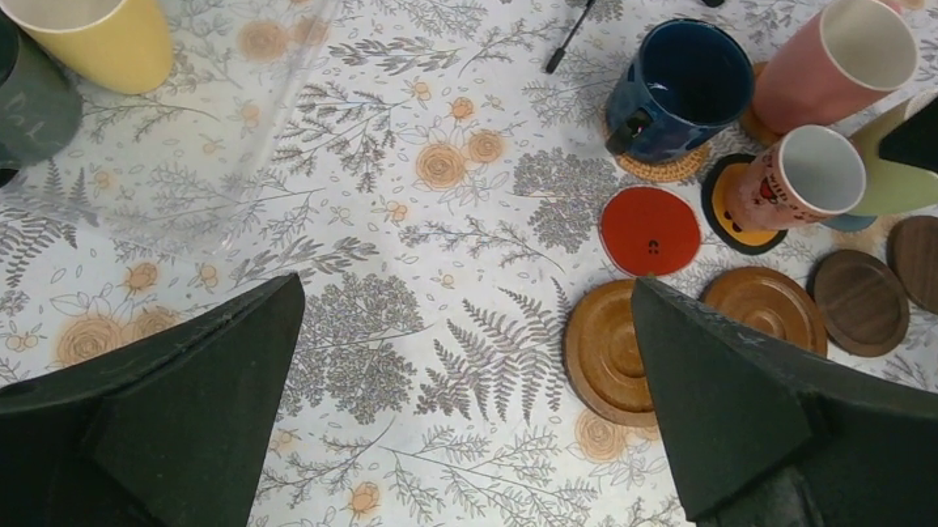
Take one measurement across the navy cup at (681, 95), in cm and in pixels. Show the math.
Real size ≈ 11.3 cm
Edge pixels: (641, 162), (721, 31)
Apparent size = √((721 − 641)² + (162 − 31)²) = 153 px
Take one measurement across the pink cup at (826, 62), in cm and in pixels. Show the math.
Real size ≈ 7.6 cm
Edge pixels: (805, 25), (855, 111)
Apparent size = √((855 − 805)² + (111 − 25)²) = 99 px
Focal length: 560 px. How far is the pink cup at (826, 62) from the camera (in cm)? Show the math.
Distance = focal length × real size ÷ apparent size = 560 × 7.6 ÷ 99 = 43.0 cm
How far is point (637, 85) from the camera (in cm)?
40.6
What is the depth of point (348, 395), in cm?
39.6
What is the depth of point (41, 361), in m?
0.38
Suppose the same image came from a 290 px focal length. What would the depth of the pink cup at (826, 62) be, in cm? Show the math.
Distance = focal length × real size ÷ apparent size = 290 × 7.6 ÷ 99 = 22.3 cm
